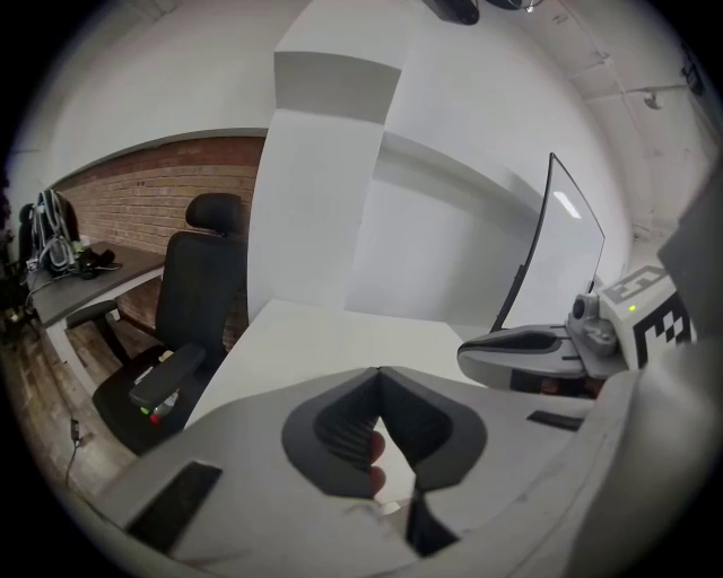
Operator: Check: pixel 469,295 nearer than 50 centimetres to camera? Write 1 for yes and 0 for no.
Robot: 0
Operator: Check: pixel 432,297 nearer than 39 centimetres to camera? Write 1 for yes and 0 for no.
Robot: 0
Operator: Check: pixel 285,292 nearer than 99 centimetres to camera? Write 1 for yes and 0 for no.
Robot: 1
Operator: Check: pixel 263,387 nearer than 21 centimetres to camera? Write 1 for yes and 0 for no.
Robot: 0
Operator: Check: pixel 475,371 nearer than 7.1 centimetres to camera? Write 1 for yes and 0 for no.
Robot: 0
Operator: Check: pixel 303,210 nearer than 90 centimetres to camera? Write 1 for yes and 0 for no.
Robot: 1
